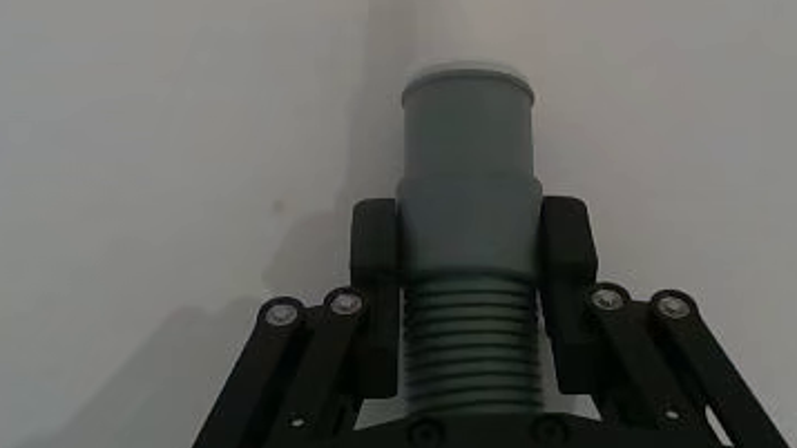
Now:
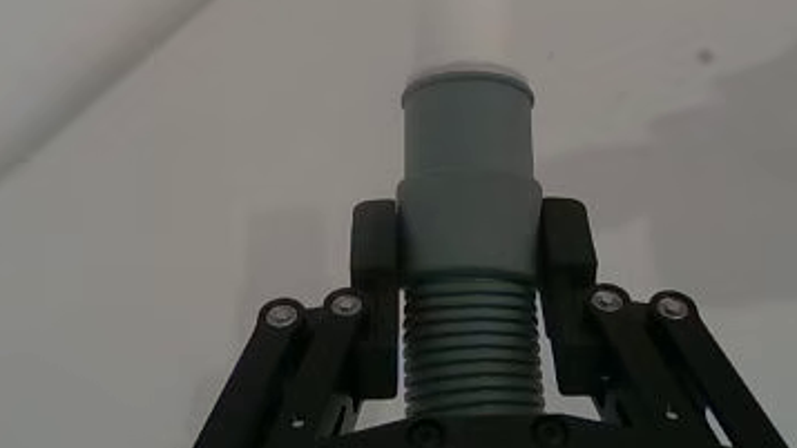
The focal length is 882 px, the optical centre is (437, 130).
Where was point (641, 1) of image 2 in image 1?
out of view
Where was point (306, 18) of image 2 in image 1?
out of view
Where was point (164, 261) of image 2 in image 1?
out of view
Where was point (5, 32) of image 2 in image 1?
out of view
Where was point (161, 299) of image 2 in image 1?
out of view
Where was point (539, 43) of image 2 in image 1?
out of view
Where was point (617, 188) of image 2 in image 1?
out of view
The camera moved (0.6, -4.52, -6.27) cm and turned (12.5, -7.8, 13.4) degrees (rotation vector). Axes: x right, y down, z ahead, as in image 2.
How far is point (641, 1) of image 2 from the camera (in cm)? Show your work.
Same point in image 1: out of view, so can't triangulate
Estimated depth ≈ 32.0 cm
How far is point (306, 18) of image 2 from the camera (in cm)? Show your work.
Same point in image 1: out of view, so can't triangulate
Estimated depth ≈ 32.9 cm
